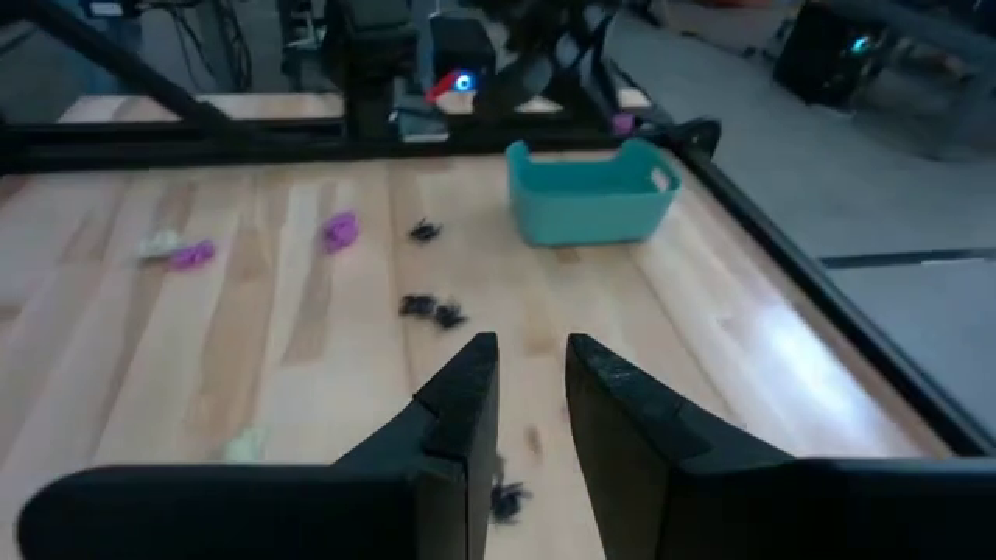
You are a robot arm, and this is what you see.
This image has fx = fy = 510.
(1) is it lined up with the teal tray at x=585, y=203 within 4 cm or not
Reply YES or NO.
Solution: NO
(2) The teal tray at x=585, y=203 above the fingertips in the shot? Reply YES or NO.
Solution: YES.
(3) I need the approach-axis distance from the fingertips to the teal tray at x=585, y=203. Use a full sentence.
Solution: The fingertips would come level with the teal tray at x=585, y=203 after a forward move of 0.334 m.
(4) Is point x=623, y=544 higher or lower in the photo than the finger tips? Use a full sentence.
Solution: Point x=623, y=544 is lower in the photo.
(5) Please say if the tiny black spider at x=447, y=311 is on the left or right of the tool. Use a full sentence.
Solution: The tiny black spider at x=447, y=311 lies to the gripper's left.
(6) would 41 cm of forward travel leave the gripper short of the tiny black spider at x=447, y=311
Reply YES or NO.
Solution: NO
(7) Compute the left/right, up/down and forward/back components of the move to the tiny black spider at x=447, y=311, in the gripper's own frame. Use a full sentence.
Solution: Using the gripper's own axes, the move from the fingertips to the tiny black spider at x=447, y=311 is 0.048 m to the left, 0.108 m down and 0.264 m forward.
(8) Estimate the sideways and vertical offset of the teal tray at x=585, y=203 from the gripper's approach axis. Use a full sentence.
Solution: To center the teal tray at x=585, y=203 on the tool axis, the gripper moves 0.066 m to the right and 0.038 m down.
